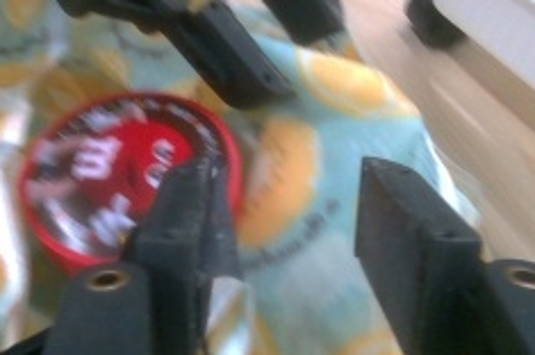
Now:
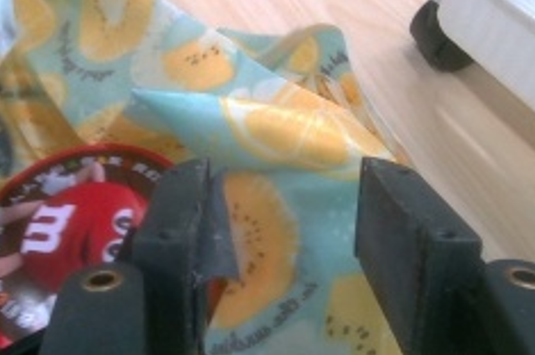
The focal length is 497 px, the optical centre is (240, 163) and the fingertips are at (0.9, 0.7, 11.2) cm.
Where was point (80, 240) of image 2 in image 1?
[126, 167]
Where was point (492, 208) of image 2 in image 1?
[483, 170]
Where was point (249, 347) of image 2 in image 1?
[281, 260]
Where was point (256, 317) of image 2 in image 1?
[282, 232]
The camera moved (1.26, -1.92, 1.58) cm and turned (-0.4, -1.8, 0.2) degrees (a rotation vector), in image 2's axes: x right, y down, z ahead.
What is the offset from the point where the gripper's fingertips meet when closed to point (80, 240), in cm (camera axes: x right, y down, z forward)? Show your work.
In image 1: (126, 167)
Lens distortion: small
With the camera's turn undone = (126, 167) rotated by (0.4, 1.8, -0.2) degrees = (142, 164)
Shift in y = 164 − 240 = -76 px
Pixels from centre = 164 − 163 = 1 px
Depth = (focal length × move down − pixels from centre × move ahead) / shift = (497 × (-1.92) − 1 × 1.58) / (-76) = (-954.24 − 1.58) / (-76) = -955.82 / (-76) = 12.6 cm
Right of the camera = (x − centre x) × depth / focal length = (80 − 240) × 12.6 / 497 = -4.1 cm
Down from the camera = (y − centre y) × depth / focal length = (240 − 163) × 12.6 / 497 = 2.0 cm
From the fingertips = (right, down, depth) − fingertips = (-4.1, 2.0, 12.6) − (0.9, 0.7, 11.2) = (-5.0, 1.3, 1.4) cm
Between the fingers? maybe
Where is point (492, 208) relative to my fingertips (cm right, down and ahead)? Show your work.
In image 1: (483, 170)
Lens distortion: small
With the camera's turn undone = (483, 170) rotated by (0.4, 1.8, -0.2) degrees = (503, 166)
Shift in y = 166 − 208 = -42 px
Pixels from centre = 166 − 163 = 3 px
Depth = (focal length × move down − pixels from centre × move ahead) / shift = (497 × (-1.92) − 3 × 1.58) / (-42) = (-954.24 − 4.74) / (-42) = -958.98 / (-42) = 22.8 cm
Right of the camera = (x − centre x) × depth / focal length = (492 − 240) × 22.8 / 497 = 11.6 cm
Down from the camera = (y − centre y) × depth / focal length = (208 − 163) × 22.8 / 497 = 2.1 cm
From the fingertips = (right, down, depth) − fingertips = (11.6, 2.1, 22.8) − (0.9, 0.7, 11.2) = (10.7, 1.4, 11.6) cm
Between the fingers? no
